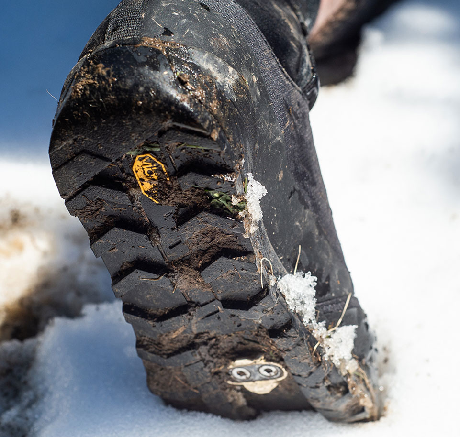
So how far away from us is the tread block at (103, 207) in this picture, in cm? 38.3 cm.
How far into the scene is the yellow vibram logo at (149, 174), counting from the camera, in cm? 36.7 cm.
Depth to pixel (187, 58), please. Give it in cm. 35.1 cm.
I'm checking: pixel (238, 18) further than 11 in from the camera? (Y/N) Y.
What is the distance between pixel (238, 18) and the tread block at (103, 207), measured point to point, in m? 0.129 m.
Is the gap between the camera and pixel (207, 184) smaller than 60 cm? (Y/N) Y.
